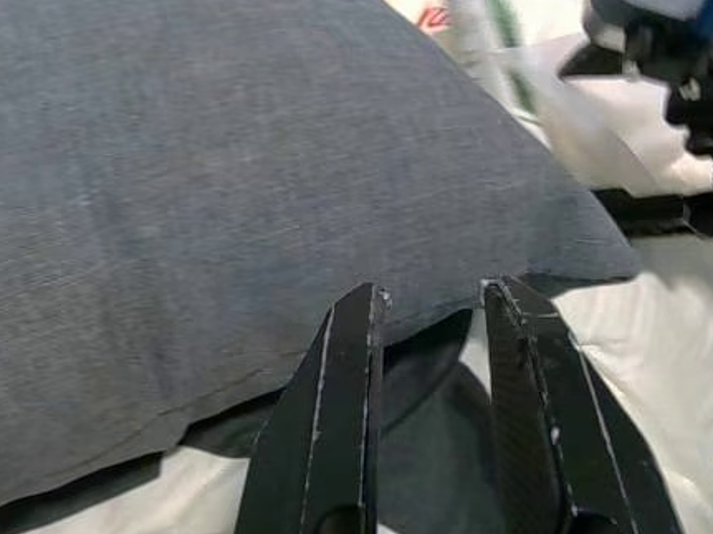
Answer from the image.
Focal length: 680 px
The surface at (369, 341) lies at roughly 3.6 inches from the camera.
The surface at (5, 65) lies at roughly 6.6 inches from the camera.
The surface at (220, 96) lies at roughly 6.6 inches from the camera.
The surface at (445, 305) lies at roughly 7.7 inches from the camera.
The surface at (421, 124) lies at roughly 7.0 inches from the camera.
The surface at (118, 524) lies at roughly 8.1 inches from the camera.
